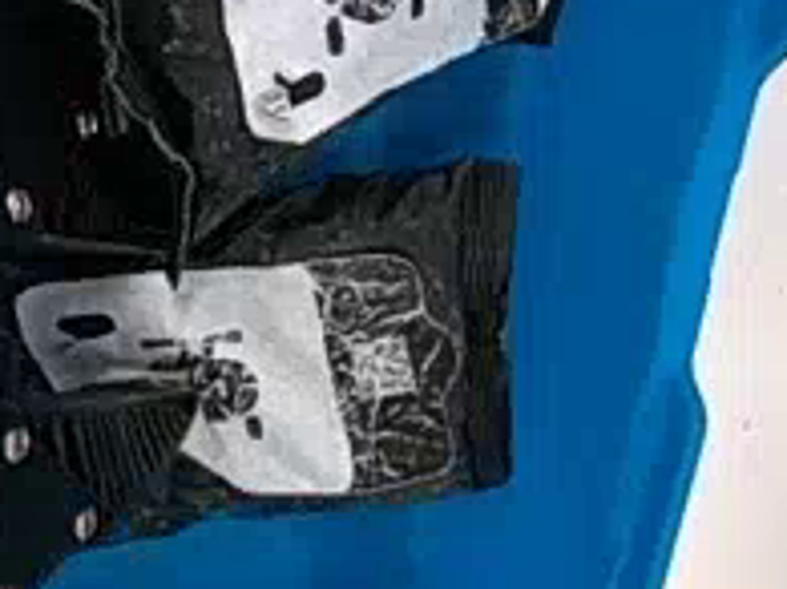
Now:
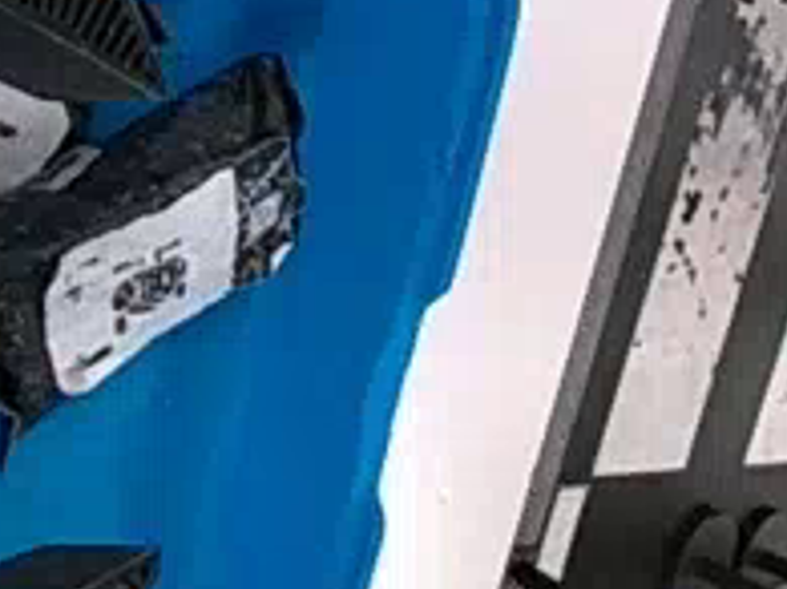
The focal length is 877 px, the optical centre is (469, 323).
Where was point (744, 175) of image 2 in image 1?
out of view
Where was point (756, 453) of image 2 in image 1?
out of view
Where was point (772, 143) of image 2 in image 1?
out of view
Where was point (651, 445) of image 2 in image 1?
out of view
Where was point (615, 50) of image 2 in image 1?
out of view
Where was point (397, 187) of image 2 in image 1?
out of view
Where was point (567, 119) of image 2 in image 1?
out of view
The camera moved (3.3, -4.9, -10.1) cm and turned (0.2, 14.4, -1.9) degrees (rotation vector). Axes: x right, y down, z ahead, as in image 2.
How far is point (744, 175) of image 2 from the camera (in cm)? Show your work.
Same point in image 1: out of view, so can't triangulate
Depth ~ 202.8 cm
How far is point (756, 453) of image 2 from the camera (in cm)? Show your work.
Same point in image 1: out of view, so can't triangulate
Depth ~ 251.9 cm
